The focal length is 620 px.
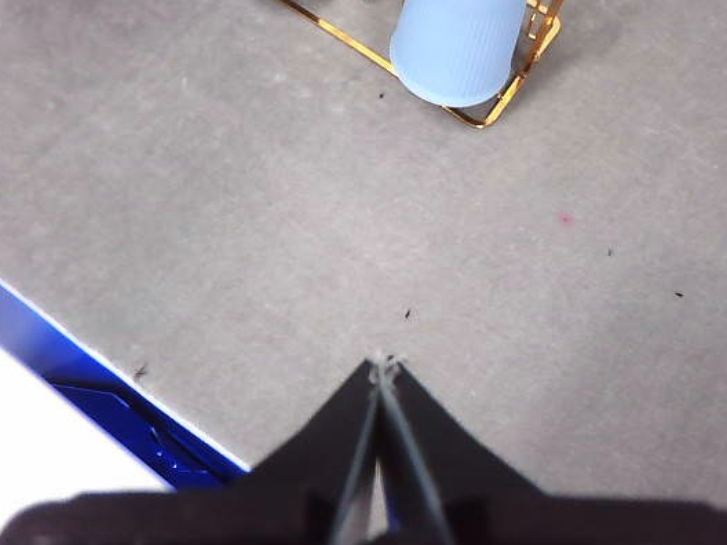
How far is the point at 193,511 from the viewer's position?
57 mm

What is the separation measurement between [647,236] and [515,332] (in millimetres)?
122

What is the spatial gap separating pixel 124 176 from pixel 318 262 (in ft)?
0.451

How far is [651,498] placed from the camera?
37.0 cm

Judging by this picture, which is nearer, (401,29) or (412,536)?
(412,536)

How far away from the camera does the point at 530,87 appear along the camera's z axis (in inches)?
18.05

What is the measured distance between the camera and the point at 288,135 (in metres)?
0.429

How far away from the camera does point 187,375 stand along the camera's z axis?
37.1 centimetres

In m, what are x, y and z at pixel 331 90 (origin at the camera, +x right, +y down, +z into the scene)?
(-0.023, -0.131, 0.444)

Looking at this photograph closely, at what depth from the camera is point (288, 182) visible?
417mm

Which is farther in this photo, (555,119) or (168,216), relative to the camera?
(555,119)

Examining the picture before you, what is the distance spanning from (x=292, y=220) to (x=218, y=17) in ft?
0.561

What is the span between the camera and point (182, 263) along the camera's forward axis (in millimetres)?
393

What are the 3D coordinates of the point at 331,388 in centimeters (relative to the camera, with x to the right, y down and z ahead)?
(-1.9, 7.0, 37.6)

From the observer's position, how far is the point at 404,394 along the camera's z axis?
0.112m

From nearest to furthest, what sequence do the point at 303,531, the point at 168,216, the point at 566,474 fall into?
the point at 303,531, the point at 566,474, the point at 168,216

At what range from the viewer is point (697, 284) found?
1.367 feet

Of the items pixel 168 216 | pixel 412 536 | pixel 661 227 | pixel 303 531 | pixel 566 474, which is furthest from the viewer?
pixel 661 227

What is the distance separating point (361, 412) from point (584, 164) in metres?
0.385

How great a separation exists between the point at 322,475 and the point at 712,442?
38.1 cm

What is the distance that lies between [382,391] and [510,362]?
0.293 m

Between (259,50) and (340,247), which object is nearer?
(340,247)

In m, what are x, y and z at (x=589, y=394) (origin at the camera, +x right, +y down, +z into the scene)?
(0.142, 0.076, 0.387)
